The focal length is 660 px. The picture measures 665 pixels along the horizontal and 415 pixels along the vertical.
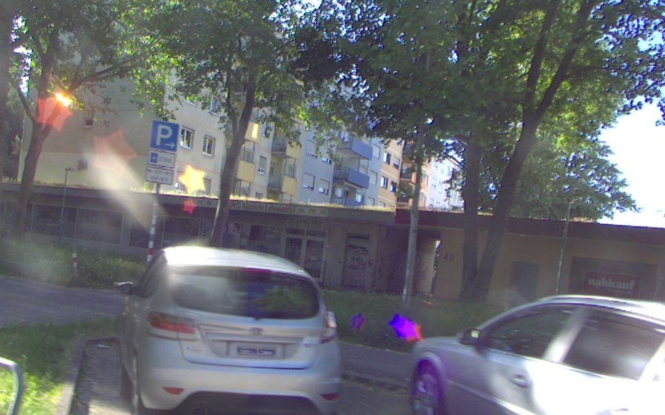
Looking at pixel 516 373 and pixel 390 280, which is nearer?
pixel 516 373

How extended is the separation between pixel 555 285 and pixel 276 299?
968 inches

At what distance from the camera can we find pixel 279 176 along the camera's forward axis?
51355 millimetres

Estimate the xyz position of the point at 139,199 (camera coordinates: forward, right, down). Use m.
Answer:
(34.79, -10.36, -0.44)

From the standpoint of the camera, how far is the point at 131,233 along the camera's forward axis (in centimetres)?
3732

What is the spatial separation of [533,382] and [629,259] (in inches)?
970

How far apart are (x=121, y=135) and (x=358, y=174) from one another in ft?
93.3

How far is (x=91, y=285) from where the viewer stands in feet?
47.6

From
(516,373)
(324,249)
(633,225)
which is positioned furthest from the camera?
(324,249)

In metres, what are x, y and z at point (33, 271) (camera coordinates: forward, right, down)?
(14.52, -6.86, 1.41)

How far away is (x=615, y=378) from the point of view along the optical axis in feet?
12.9

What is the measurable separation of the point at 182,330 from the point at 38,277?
1109cm

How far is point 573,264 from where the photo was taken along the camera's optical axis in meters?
27.7

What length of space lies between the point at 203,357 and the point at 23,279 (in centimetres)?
1136

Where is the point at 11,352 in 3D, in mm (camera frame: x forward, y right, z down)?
(6547, -3378, 1455)

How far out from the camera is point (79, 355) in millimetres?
7036

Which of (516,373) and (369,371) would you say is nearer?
(516,373)

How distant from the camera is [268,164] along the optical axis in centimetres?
5182

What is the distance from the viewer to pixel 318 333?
4.91 metres

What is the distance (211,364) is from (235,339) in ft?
0.79

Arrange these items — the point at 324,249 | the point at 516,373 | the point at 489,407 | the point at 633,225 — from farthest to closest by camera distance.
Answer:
the point at 324,249 > the point at 633,225 > the point at 489,407 > the point at 516,373

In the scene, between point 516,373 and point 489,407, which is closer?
point 516,373

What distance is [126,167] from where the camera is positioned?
4053 centimetres
